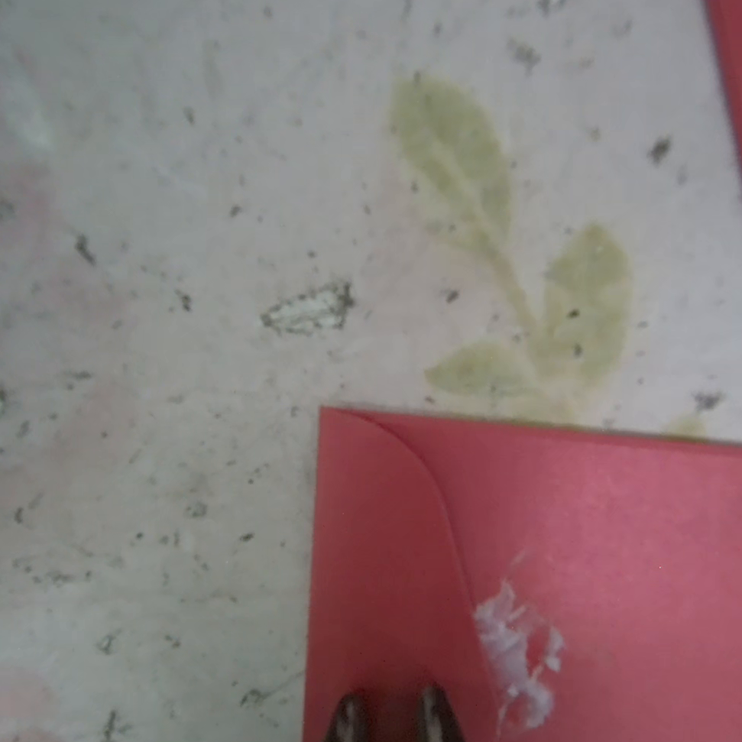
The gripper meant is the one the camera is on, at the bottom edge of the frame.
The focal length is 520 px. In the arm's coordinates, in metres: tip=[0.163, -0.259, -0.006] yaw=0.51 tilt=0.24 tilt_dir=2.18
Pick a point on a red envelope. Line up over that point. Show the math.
Red envelope: pixel (704, 669)
Where the gripper would land: (392, 720)
Gap right in the picture ~ 0.057 m
Gap up in the picture ~ 0.009 m
Picture right, in the arm's axes = (cos(yaw), sin(yaw)) = (cos(0.51), sin(0.51)) = (0.873, 0.488)
Picture up, in the arm's axes = (-sin(yaw), cos(yaw)) = (-0.488, 0.873)
Move = gap right * picture right + gap up * picture up = 0.057 * (0.873, 0.488) + 0.009 * (-0.488, 0.873) = (0.045, 0.036) m
Target = tip + move = (0.163, -0.259) + (0.045, 0.036) = (0.208, -0.223) m
Distance to move = sqrt(0.045**2 + 0.036**2) = 0.058 m
Lined up before moving (within 0.02 m)? 0.058 >= 0.02, so no
